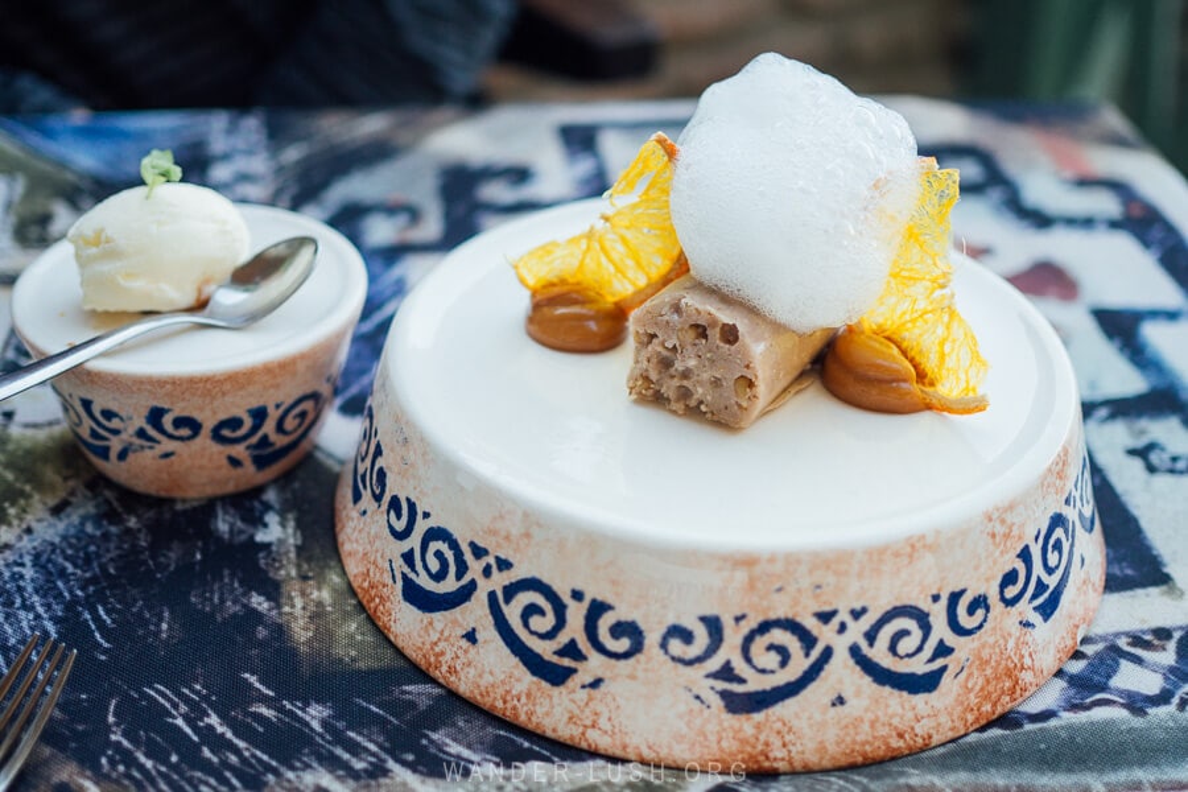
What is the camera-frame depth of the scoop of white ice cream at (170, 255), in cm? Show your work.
Opposite edges: (68, 241), (252, 242)
True size across the line of sight ~ 4.9 cm
Apparent size = sqrt((252 - 68)**2 + (242 - 241)**2) = 184 px
Focal length ~ 2080 px
Distance = focal length * true size / apparent size = 2080 * 4.9 / 184 = 55.4 cm
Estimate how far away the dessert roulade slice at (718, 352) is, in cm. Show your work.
Opposite edges: (632, 316), (800, 377)
True size across the line of sight ~ 4.4 cm
Apparent size = sqrt((800 - 632)**2 + (377 - 316)**2) = 179 px
Distance = focal length * true size / apparent size = 2080 * 4.4 / 179 = 51.1 cm
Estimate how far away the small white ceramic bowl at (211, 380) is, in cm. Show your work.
Opposite edges: (11, 300), (366, 300)
True size across the line of sight ~ 9.5 cm
Apparent size = 366 - 11 = 355 px
Distance = focal length * true size / apparent size = 2080 * 9.5 / 355 = 55.7 cm
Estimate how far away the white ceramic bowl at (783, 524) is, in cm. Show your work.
Opposite edges: (335, 486), (1092, 486)
True size across the line of sight ~ 18.2 cm
Apparent size = 1092 - 335 = 757 px
Distance = focal length * true size / apparent size = 2080 * 18.2 / 757 = 50.0 cm
